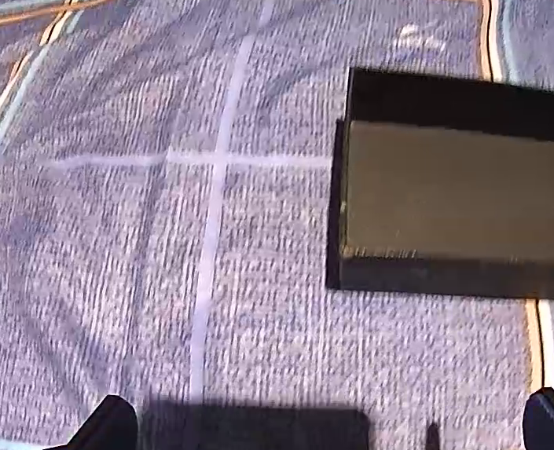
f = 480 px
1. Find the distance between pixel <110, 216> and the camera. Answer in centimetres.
23 cm
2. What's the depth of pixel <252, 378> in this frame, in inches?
8 in
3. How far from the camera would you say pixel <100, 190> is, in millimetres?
240 mm
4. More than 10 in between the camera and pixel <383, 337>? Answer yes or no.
No
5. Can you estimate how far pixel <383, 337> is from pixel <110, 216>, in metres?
0.14 m
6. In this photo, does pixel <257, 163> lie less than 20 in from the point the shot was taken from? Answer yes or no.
Yes
